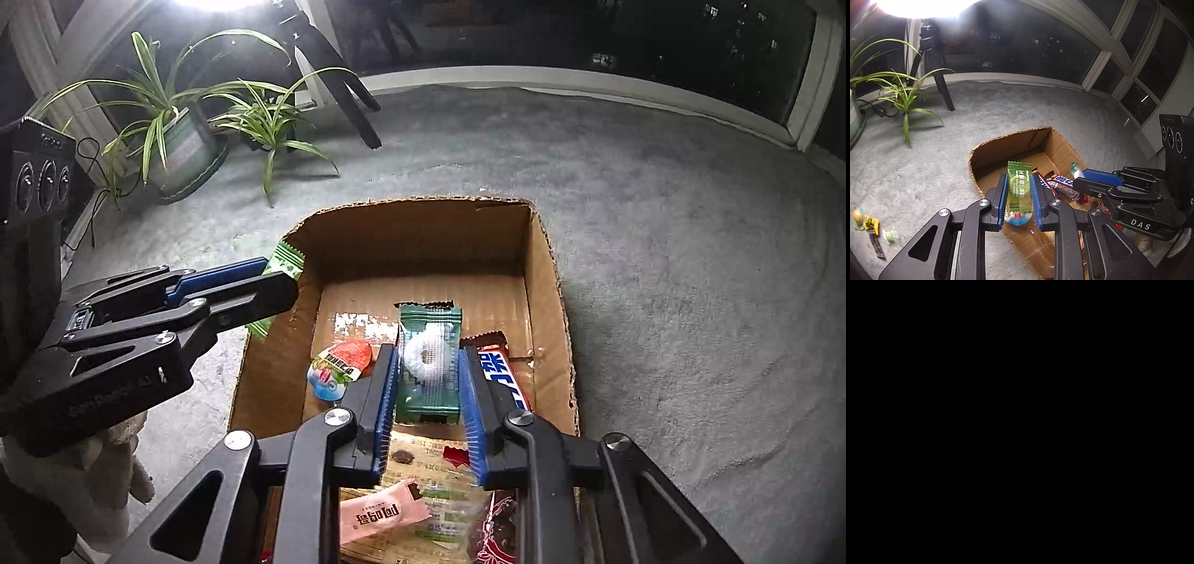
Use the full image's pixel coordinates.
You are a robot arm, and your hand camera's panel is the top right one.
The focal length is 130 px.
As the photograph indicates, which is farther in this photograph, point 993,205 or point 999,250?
point 999,250

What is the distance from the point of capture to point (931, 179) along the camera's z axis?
17.4cm

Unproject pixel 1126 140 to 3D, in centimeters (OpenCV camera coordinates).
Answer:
(55.7, -1.0, 52.5)

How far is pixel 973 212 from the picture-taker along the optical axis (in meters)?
0.069

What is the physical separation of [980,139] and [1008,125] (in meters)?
0.080

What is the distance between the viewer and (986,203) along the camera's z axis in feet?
0.258

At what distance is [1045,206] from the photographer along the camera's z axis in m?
0.076

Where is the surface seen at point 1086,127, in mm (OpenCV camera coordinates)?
(238, -54, 427)

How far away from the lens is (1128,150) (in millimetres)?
469

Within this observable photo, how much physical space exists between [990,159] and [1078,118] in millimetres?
376

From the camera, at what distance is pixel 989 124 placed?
0.289 metres

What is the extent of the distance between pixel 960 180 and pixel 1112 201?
20.8 centimetres

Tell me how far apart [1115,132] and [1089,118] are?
0.607ft

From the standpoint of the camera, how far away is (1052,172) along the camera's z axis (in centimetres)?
24.3

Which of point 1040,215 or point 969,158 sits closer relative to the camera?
point 1040,215

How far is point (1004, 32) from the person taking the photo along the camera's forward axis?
1.042 ft

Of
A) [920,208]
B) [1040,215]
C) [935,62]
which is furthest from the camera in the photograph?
[935,62]
